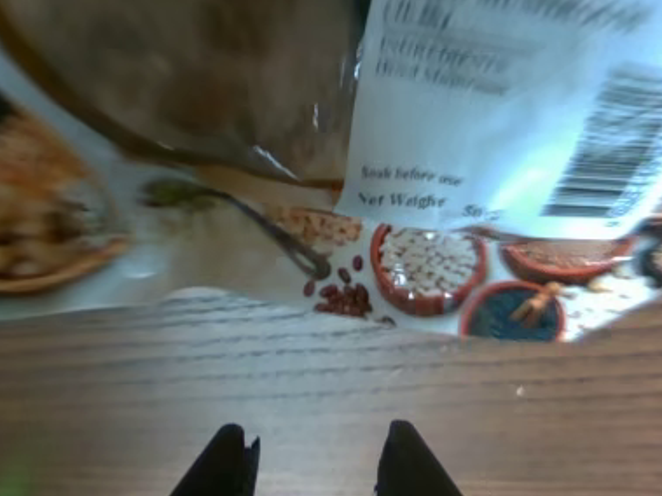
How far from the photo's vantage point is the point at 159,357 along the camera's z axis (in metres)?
0.139

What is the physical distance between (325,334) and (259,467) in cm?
5.5

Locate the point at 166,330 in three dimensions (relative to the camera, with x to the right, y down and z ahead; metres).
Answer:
(-0.039, 0.020, 0.134)

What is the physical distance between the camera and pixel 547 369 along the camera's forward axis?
0.148 m

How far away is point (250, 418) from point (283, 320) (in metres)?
0.036

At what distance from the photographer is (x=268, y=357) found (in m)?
0.140

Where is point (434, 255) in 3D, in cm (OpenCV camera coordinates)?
(2.1, 0.2, 11.7)

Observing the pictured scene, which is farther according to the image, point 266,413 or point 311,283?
point 266,413

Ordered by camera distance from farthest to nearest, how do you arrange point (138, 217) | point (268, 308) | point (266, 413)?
point (266, 413)
point (268, 308)
point (138, 217)

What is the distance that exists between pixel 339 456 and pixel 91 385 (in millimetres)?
72

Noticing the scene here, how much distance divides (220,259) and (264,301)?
0.016 meters

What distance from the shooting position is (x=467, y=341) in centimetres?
14.0

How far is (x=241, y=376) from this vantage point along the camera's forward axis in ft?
0.470

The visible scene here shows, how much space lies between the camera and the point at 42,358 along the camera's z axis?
137 millimetres

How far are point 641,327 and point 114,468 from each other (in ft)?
0.487

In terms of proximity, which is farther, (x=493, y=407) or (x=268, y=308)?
(x=493, y=407)

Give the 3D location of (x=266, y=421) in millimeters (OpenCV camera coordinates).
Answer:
(-18, 47, 154)

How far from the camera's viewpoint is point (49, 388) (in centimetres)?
14.3

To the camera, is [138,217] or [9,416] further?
[9,416]

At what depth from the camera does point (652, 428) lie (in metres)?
0.164

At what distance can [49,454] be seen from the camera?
158 mm

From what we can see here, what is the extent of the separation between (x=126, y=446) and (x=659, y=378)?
0.146 metres

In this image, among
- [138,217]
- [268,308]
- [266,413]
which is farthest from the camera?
[266,413]
